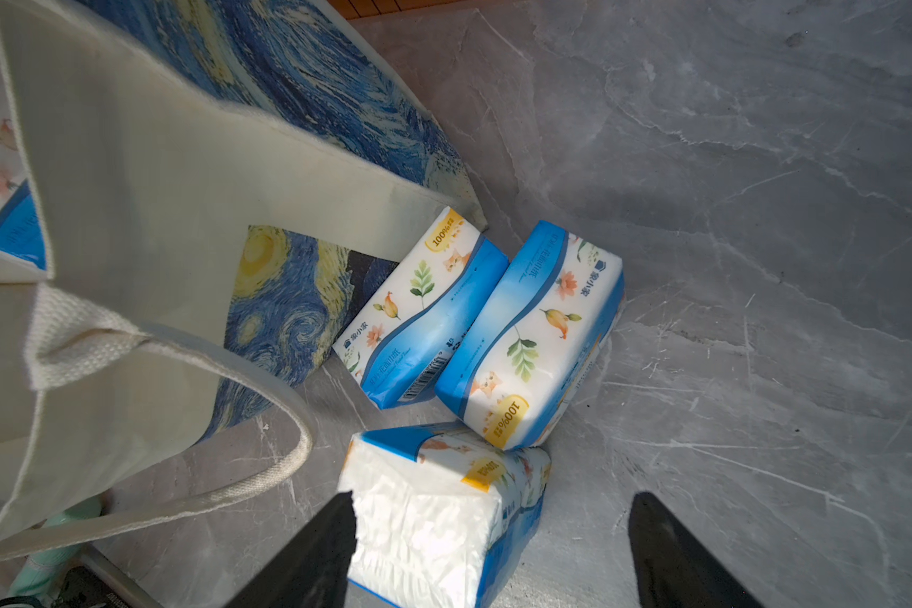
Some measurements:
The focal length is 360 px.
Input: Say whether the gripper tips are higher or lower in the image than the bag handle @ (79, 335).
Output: lower
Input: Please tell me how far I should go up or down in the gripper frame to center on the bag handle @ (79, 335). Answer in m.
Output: 0.029 metres up
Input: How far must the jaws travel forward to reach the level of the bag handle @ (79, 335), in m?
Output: approximately 0.036 metres
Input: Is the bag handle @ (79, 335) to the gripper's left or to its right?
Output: left
